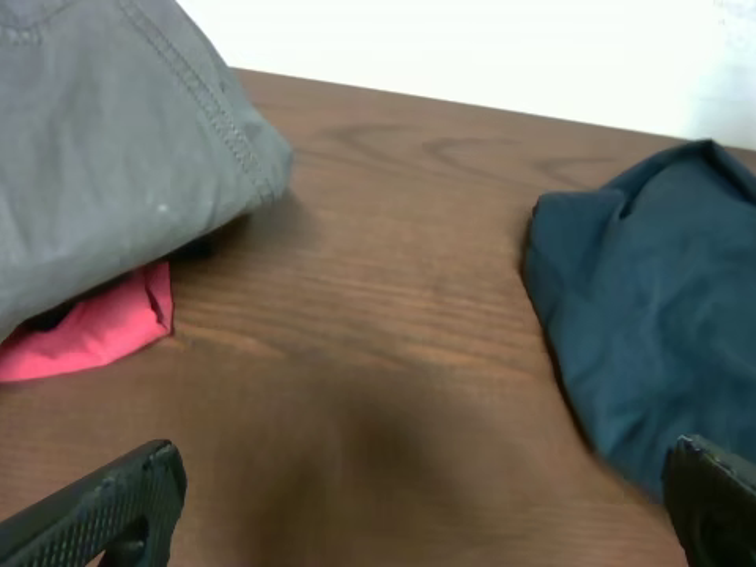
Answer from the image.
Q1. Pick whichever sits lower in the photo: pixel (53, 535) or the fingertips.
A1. Pixel (53, 535) is lower in the photo.

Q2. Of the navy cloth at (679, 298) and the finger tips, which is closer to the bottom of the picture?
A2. The finger tips are closer to the bottom edge than the navy cloth at (679, 298).

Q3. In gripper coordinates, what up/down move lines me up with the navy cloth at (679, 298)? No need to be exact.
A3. Shift 9 cm down.

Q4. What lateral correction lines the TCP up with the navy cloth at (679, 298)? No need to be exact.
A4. Best guess: 17 cm right.

